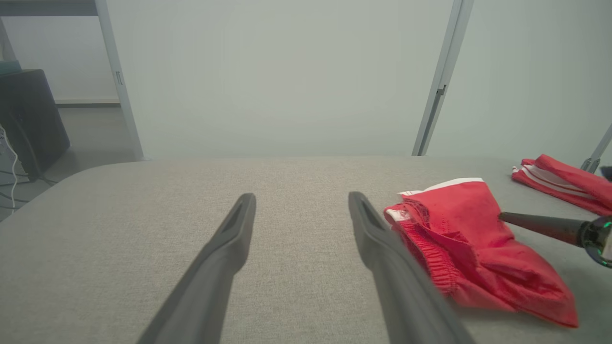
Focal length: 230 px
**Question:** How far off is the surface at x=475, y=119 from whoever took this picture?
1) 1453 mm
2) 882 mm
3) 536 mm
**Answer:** 2

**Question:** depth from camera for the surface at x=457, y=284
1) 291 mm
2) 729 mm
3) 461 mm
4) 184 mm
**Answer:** 4

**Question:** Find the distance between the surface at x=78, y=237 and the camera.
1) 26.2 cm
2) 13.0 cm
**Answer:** 1

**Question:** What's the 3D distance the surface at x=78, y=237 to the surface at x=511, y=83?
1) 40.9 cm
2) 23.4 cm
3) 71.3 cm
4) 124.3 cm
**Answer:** 4

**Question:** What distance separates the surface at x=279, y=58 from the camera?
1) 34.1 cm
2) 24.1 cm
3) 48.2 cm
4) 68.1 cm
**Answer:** 4

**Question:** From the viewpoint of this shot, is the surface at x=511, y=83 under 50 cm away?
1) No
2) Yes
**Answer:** 1

